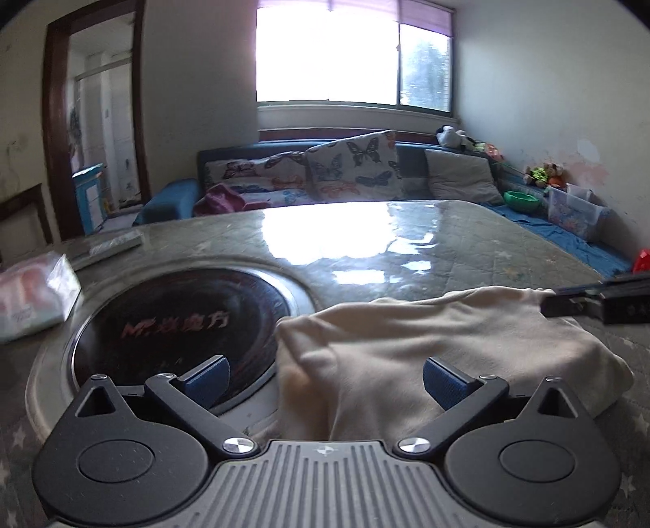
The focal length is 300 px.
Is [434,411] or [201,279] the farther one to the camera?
[201,279]

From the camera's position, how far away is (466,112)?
2439 millimetres

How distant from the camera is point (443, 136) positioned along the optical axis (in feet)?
6.69

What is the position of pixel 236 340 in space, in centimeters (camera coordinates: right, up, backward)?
(-7.6, -4.5, -24.4)

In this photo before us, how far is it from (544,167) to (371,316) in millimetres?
2346

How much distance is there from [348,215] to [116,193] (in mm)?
4171

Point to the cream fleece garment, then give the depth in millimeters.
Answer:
[427,345], 195 millimeters

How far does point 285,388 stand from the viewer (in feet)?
0.58

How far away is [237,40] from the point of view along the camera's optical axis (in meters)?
1.38

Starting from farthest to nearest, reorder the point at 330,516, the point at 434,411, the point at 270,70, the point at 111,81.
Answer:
the point at 111,81
the point at 270,70
the point at 434,411
the point at 330,516

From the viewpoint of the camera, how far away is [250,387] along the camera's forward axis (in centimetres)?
19.9

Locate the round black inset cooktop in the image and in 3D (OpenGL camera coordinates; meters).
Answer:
[171, 320], at (-0.150, -0.033, -0.263)

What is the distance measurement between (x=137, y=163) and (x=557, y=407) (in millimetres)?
2180

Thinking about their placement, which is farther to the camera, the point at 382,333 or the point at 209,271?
the point at 209,271

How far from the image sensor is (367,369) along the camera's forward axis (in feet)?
0.57

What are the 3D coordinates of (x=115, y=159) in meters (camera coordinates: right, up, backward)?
(-2.899, 1.740, -3.110)

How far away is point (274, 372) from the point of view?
214 millimetres

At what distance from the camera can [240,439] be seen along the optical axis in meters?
0.06

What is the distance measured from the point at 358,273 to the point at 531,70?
2636mm
